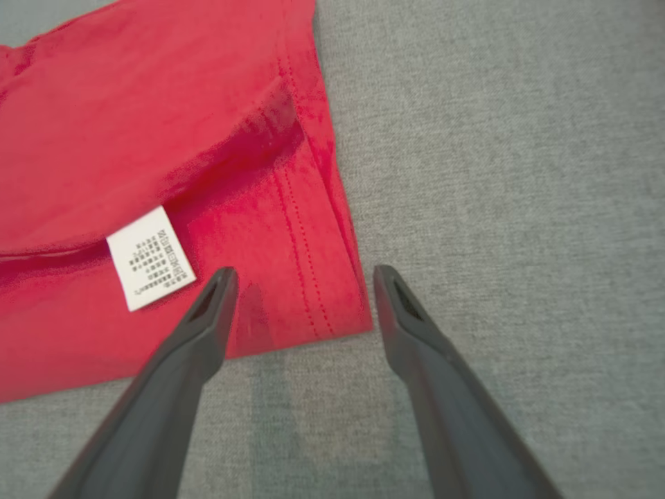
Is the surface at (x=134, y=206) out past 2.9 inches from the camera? yes
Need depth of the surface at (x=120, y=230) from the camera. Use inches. 4.9
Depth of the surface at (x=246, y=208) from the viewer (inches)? 5.3
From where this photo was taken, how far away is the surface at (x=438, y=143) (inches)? 5.5
